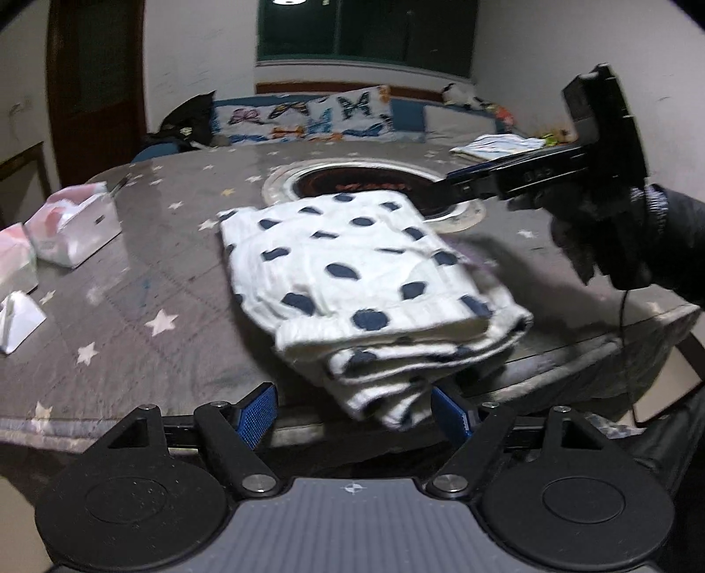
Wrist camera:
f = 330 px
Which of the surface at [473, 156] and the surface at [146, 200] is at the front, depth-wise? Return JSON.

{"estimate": "surface at [146, 200]"}

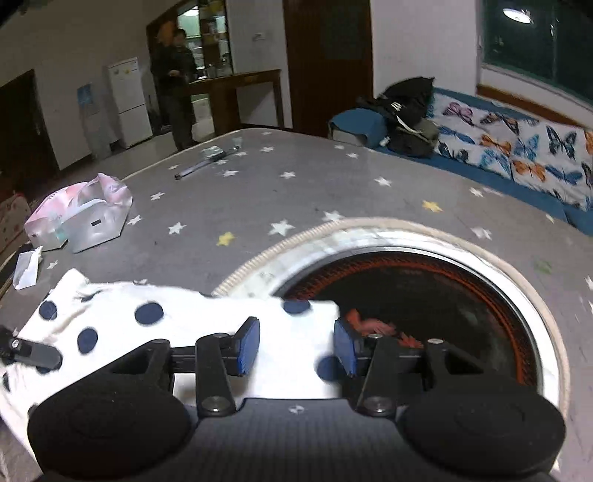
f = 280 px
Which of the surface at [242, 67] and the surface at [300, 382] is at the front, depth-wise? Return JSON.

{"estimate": "surface at [300, 382]"}

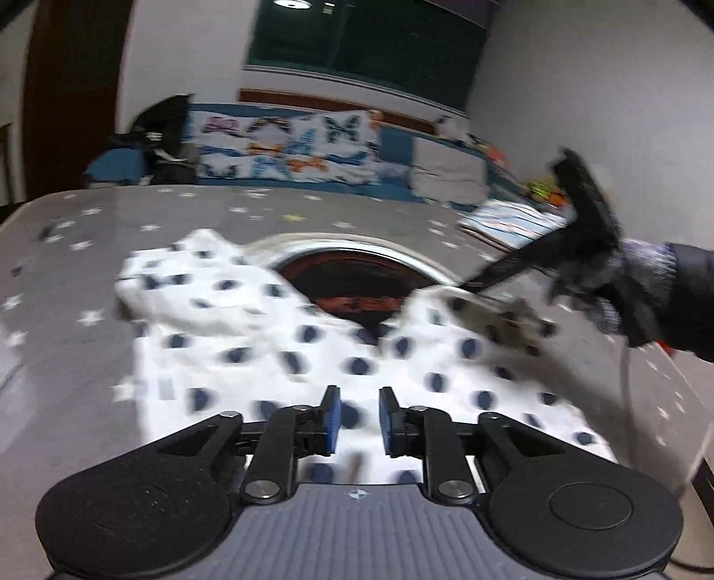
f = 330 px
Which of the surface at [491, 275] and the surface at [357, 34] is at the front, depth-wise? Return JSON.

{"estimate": "surface at [491, 275]"}

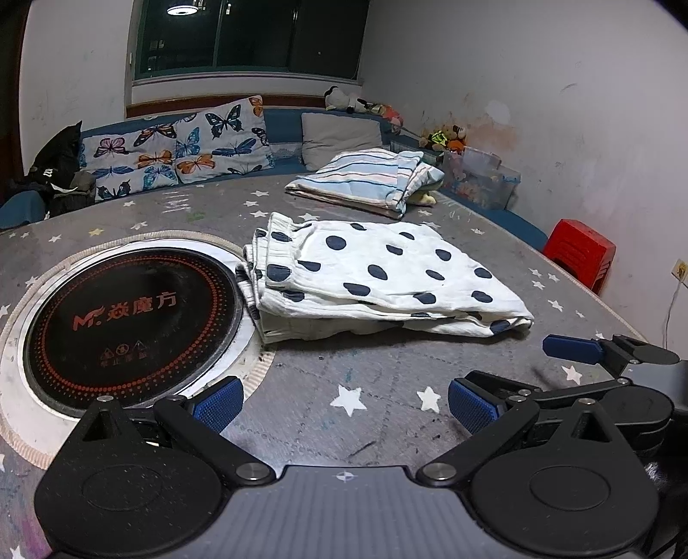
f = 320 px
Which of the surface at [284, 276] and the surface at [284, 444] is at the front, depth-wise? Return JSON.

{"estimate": "surface at [284, 444]"}

